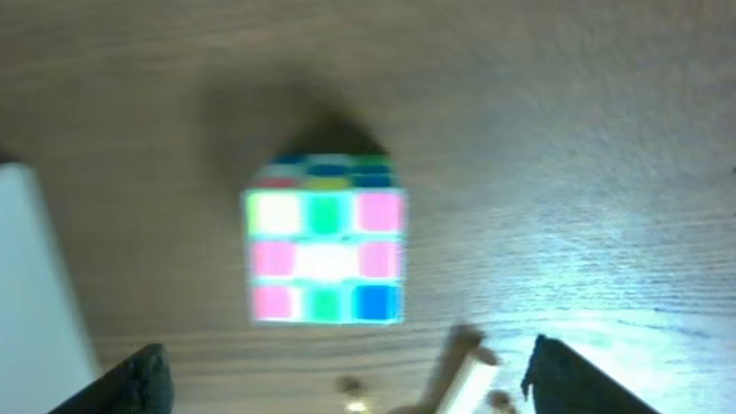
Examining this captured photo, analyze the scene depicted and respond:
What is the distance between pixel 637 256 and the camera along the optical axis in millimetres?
254

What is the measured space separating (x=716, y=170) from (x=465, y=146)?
0.388 feet

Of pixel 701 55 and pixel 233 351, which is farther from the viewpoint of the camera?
pixel 233 351

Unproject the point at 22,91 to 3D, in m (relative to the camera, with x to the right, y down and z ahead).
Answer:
(-0.162, -0.054, 0.220)

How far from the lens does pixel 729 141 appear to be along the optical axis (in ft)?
0.772

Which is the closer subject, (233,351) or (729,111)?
(729,111)

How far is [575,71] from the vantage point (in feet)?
0.732

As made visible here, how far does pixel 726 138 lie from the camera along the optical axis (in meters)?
0.235

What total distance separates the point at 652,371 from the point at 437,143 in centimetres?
17.4

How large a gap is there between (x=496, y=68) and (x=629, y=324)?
0.152 meters

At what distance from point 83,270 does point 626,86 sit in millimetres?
279

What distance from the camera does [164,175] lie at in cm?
23.5

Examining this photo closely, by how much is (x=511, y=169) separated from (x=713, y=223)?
0.103 m

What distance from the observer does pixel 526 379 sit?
0.290 feet

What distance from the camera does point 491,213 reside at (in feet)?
0.804

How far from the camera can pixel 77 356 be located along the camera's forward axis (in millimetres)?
249

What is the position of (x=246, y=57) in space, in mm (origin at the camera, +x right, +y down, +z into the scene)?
(-55, -67, 218)

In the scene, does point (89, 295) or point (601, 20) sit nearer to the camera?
point (601, 20)

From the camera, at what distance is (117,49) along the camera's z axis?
0.706 feet

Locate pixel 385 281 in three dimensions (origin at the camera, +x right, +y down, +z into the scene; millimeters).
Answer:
(6, 28, 191)
